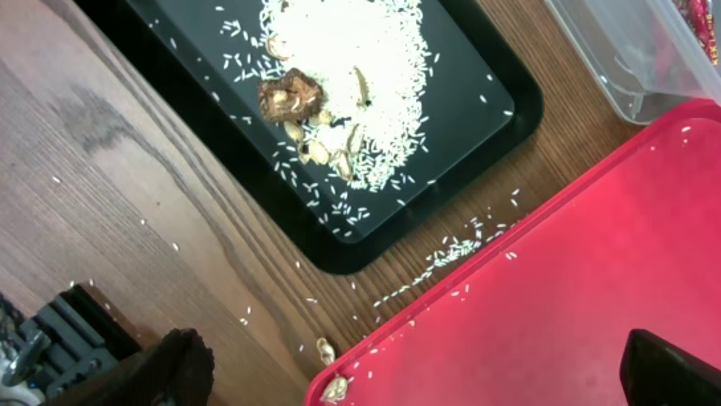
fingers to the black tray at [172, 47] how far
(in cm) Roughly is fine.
30

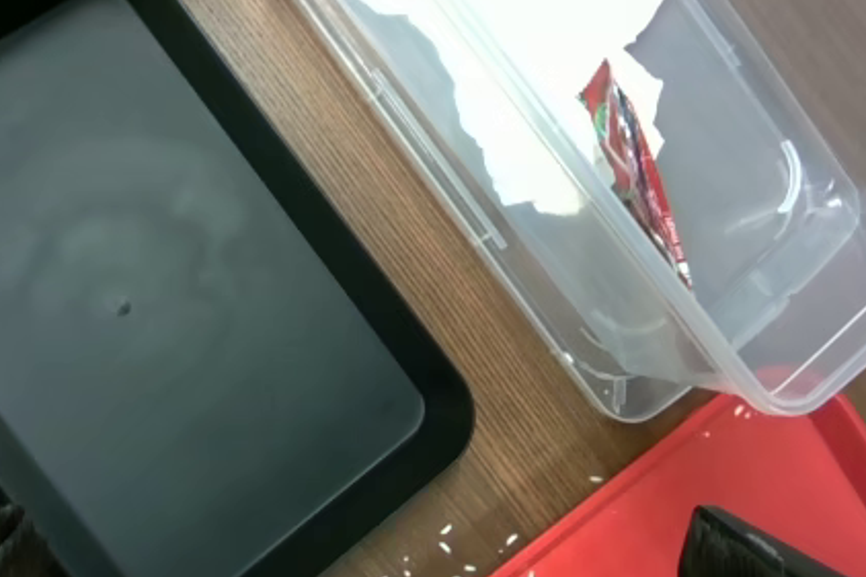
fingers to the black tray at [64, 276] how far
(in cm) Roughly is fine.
23

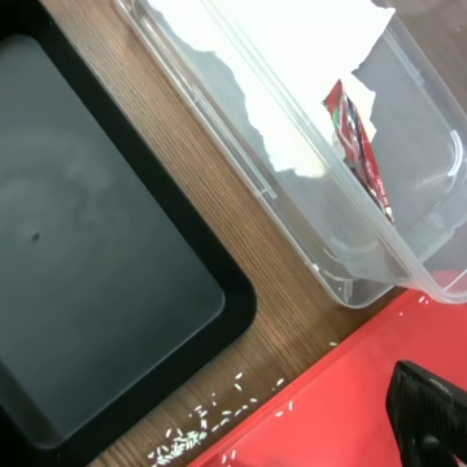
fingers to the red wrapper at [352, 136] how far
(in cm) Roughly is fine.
24

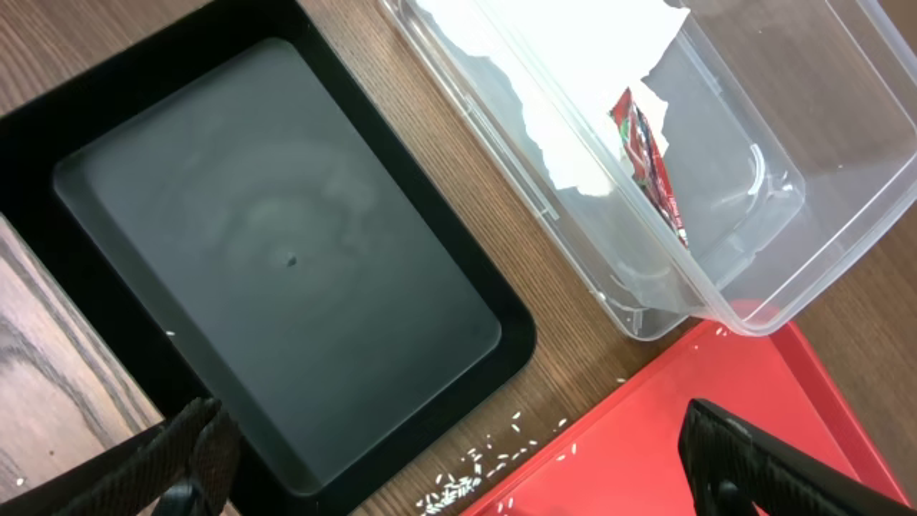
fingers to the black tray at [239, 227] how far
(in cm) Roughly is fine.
24

